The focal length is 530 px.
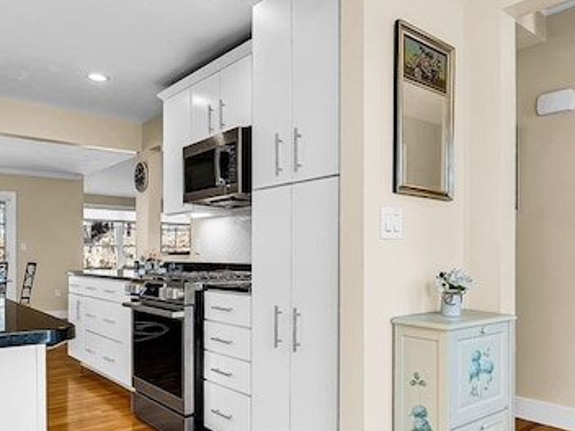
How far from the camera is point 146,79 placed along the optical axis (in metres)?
4.37

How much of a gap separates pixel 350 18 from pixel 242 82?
1.47 meters

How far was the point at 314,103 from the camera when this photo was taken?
224cm

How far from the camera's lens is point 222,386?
2708mm

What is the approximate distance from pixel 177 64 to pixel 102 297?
6.32 feet

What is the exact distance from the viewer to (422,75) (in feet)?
7.04

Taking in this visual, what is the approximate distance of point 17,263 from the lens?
854 cm

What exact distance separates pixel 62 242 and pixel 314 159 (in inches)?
306

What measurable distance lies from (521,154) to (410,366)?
201cm

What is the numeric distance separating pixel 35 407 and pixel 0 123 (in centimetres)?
435

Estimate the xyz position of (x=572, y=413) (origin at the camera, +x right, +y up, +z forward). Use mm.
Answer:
(1665, -1156, 2874)

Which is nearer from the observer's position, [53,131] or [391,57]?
[391,57]

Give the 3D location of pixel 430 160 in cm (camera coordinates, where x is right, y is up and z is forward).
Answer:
(59, 22, 216)

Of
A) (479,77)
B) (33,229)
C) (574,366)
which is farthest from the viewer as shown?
(33,229)

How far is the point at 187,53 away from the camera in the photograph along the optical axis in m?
3.83

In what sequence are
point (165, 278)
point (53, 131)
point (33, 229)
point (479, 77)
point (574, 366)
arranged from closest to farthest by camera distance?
point (479, 77), point (574, 366), point (165, 278), point (53, 131), point (33, 229)

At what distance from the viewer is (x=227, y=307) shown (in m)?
2.70

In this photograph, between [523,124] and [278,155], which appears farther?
[523,124]

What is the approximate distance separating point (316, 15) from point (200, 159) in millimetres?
1441

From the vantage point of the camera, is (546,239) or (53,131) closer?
(546,239)

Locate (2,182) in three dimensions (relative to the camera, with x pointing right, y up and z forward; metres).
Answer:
(-4.37, 0.49, 8.56)

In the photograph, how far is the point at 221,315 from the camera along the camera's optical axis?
2755 mm

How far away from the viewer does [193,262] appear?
14.6 ft
